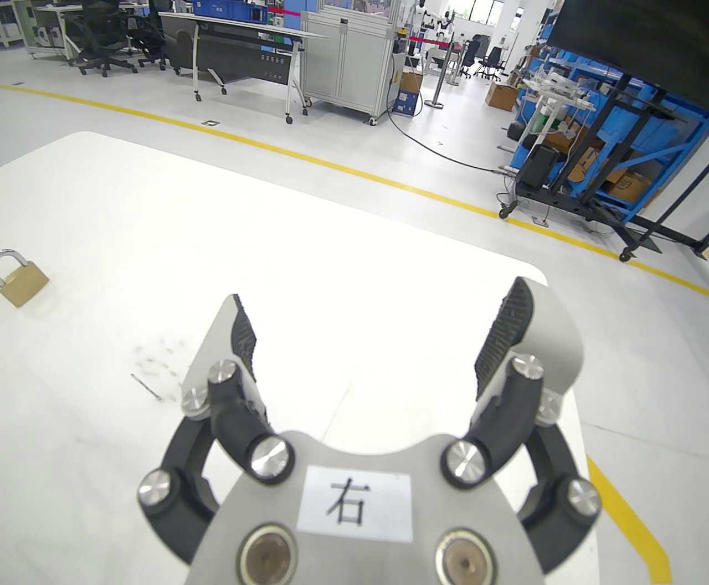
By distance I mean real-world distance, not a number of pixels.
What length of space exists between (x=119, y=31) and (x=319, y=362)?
5.27 m

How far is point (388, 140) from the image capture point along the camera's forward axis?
2.81 meters

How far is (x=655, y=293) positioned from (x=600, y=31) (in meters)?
1.64

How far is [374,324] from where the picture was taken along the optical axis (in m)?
0.33

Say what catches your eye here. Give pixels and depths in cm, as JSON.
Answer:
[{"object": "key", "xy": [147, 385], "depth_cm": 23.9}]

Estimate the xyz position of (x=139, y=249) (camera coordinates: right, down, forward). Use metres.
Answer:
(-0.301, -0.037, 0.344)

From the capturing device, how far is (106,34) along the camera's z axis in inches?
113.62

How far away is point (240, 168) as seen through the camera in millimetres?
1960

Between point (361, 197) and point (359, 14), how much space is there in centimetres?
200.1

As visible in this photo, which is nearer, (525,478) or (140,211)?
(525,478)

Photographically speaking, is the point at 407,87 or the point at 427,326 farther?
the point at 407,87

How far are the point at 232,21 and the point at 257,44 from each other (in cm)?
32.9

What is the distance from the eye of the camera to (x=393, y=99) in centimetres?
346.5

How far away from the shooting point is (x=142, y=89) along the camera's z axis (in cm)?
281.2

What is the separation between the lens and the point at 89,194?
0.40 m

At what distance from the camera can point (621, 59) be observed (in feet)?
4.35

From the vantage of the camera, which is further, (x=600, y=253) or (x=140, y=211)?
(x=600, y=253)

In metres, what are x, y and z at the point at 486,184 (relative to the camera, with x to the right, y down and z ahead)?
(1.164, -0.861, 2.455)
